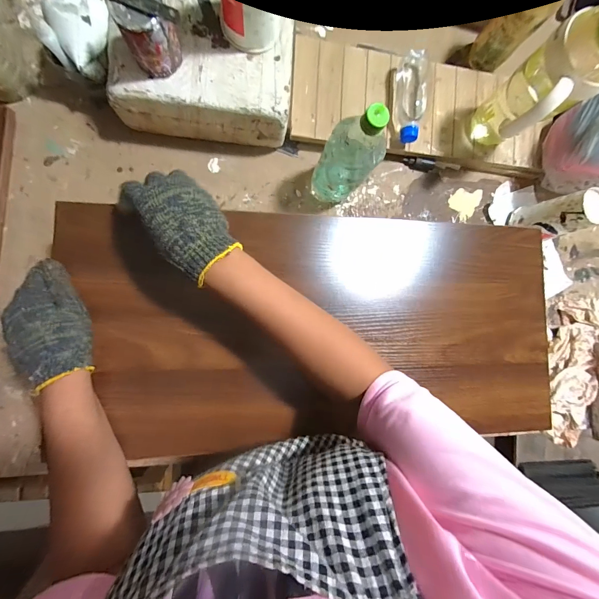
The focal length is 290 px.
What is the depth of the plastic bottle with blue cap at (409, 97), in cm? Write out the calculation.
Edge pixels: (412, 49), (407, 145)
Real size ≈ 17.2 cm
Apparent size = √((412 − 407)² + (145 − 49)²) = 96 px
Depth = focal length × real size ÷ apparent size = 290 × 17.2 ÷ 96 = 52.0 cm
